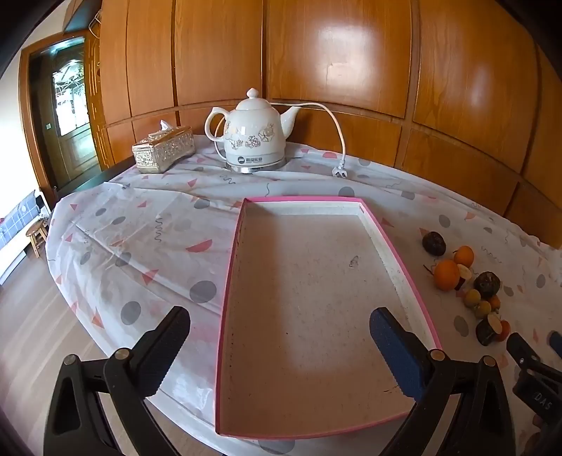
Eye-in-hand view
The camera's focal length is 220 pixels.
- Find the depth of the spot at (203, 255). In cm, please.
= 26
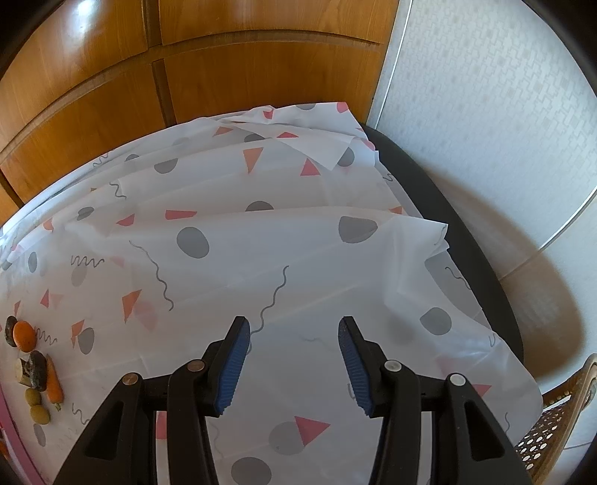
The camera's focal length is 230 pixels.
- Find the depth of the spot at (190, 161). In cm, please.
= 22
